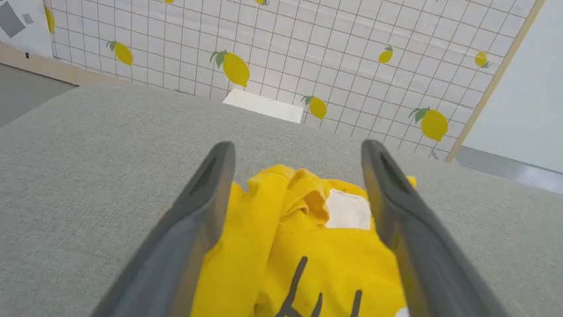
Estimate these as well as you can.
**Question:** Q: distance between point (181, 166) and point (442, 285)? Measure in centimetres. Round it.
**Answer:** about 27 centimetres

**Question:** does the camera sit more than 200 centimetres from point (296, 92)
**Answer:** no

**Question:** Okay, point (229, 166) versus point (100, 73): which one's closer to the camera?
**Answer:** point (229, 166)

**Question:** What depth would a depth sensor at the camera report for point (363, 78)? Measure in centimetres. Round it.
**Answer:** about 87 centimetres

